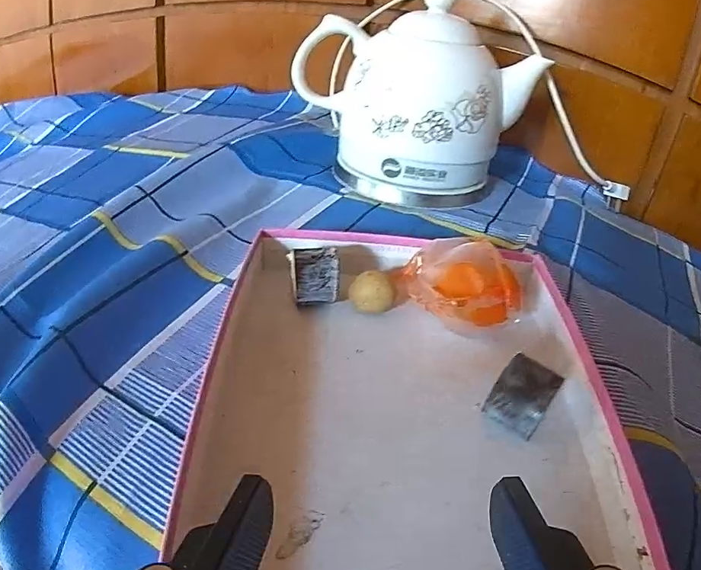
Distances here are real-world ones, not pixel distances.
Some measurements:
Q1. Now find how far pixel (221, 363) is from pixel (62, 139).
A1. Approximately 556 millimeters

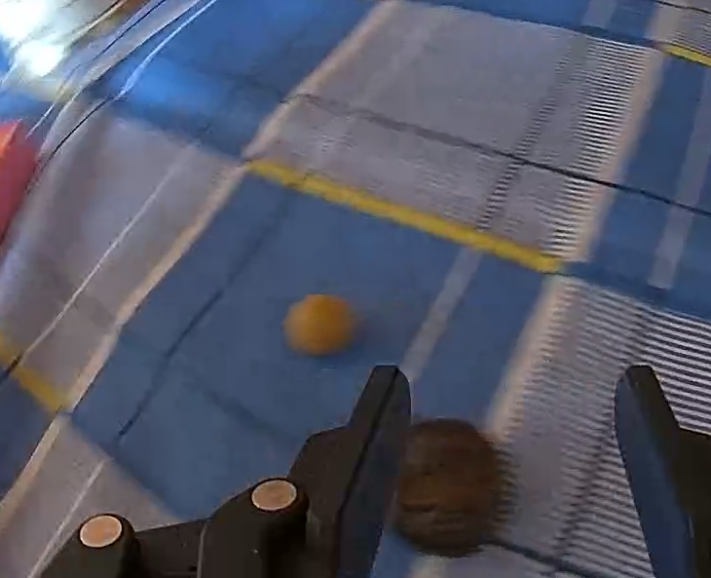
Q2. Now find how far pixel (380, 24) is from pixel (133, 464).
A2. Approximately 282 millimeters

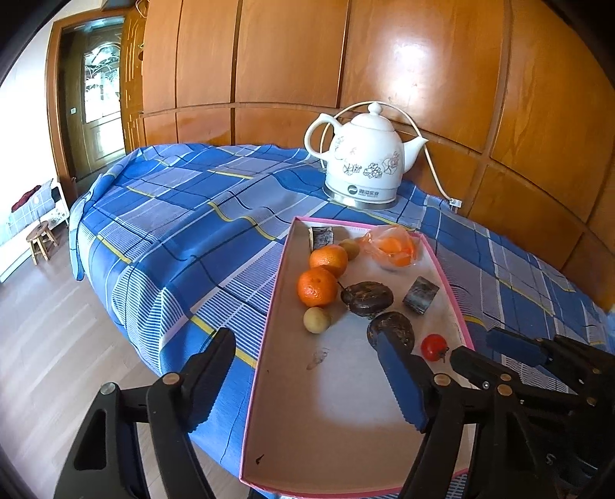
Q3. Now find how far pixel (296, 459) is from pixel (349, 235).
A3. Approximately 272 millimeters

